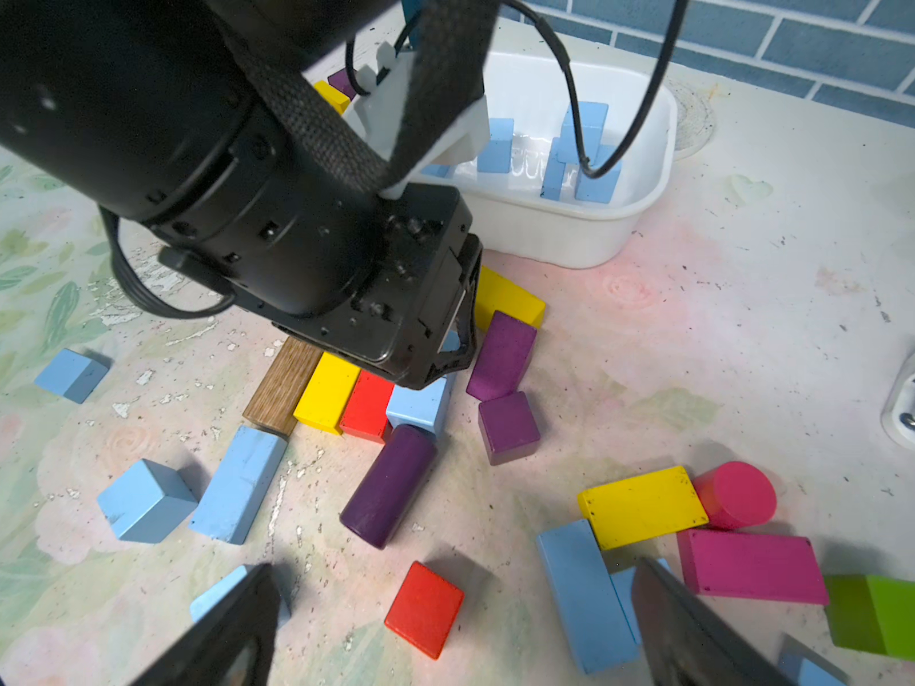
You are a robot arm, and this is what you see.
Please say distance from gripper finger tip until the yellow block at x=647, y=506. Spell it out.
Sixteen centimetres

How far away does the blue block at x=228, y=508 sit from the point where this was shot? Spell it out.
Twenty-two centimetres

Left or right: where is the blue block at x=228, y=508 relative to the jaws?
Left

